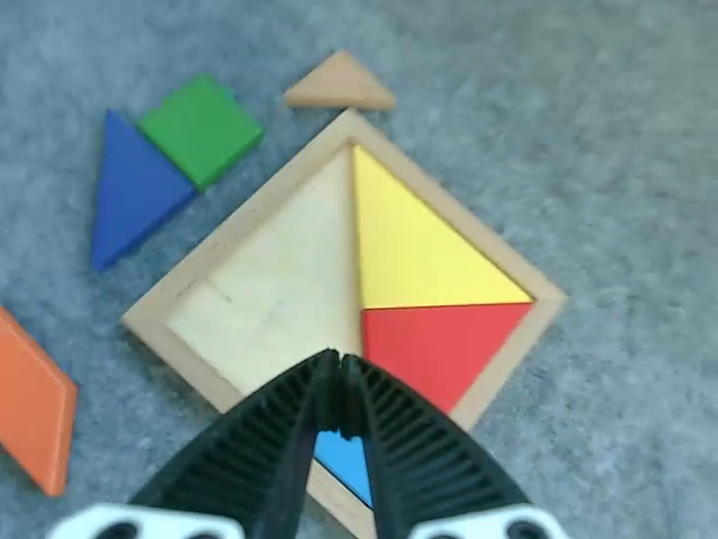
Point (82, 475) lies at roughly 16.8 cm from the camera.
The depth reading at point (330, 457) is 17.5 cm.
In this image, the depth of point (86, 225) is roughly 18.8 cm.
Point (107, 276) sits 18.5 cm from the camera.
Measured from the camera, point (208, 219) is 19.6 cm away.
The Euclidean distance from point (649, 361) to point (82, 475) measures 21.9 cm.
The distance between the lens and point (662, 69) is 25.2 cm.
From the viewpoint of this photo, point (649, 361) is 21.3 cm away.
